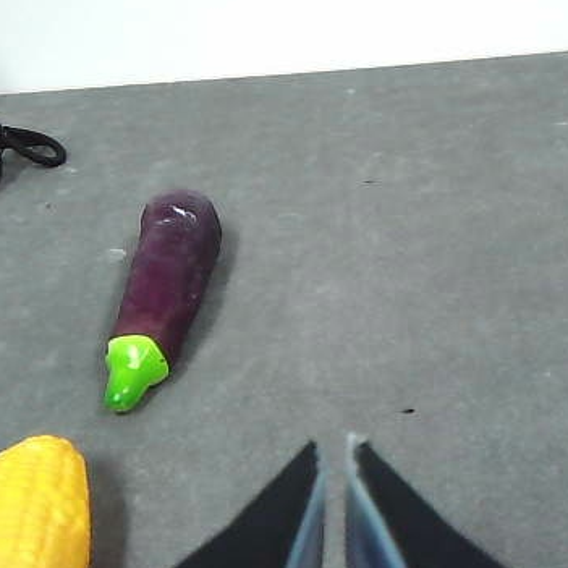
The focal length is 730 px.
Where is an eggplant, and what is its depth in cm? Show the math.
Position in the image: (180, 230)
Edge pixels: (123, 293), (196, 312)
Size in pixels = sqrt((196 - 123)^2 + (312 - 293)^2) = 75 px
Actual size: about 3.6 cm
Depth = focal length * actual size / size in pixels = 730 * 3.6 / 75 = 35.0 cm
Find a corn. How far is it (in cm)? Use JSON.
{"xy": [18, 538], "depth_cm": 21.7}
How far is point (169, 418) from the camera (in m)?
0.317
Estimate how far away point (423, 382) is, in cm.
33.0
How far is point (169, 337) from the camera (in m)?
0.334
